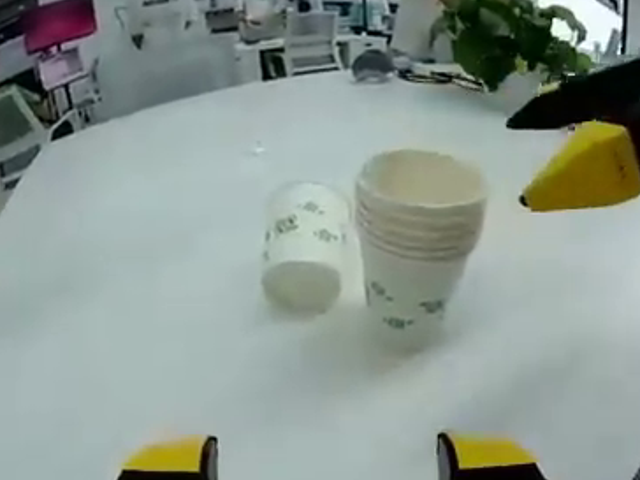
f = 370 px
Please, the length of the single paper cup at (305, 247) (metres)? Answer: Around 0.100 m long.
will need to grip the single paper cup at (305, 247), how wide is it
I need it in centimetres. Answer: That'd be about 5.9 cm.
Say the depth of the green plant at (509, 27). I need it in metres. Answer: It's roughly 0.587 m from the lens.
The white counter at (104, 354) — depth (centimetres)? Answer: Around 24.9 cm.
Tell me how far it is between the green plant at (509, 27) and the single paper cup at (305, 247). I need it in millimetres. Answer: Just about 714 mm.
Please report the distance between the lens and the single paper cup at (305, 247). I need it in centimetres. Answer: Approximately 25.1 cm.
